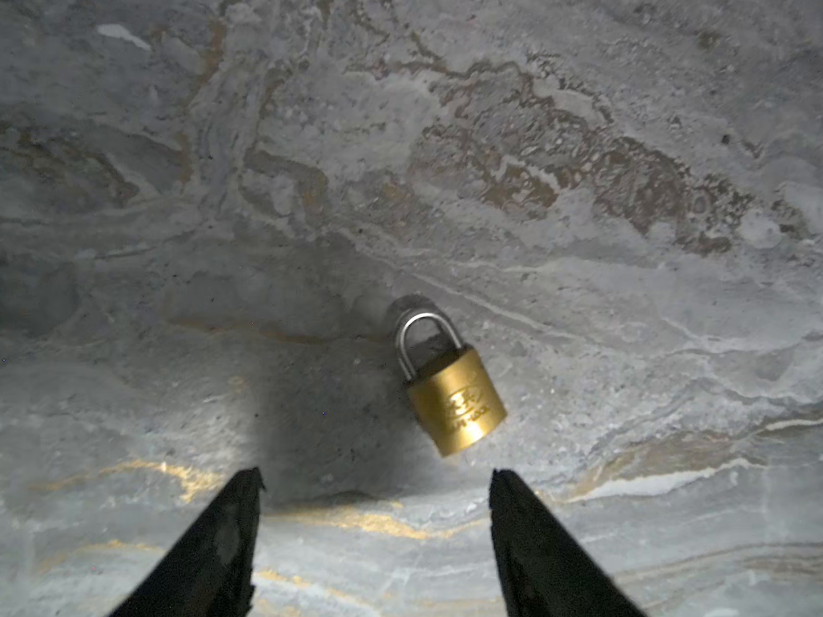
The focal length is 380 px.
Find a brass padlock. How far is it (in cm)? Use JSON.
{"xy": [452, 394], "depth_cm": 11.5}
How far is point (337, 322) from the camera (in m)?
0.122
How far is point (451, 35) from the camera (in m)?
0.121
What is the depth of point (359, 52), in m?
0.118
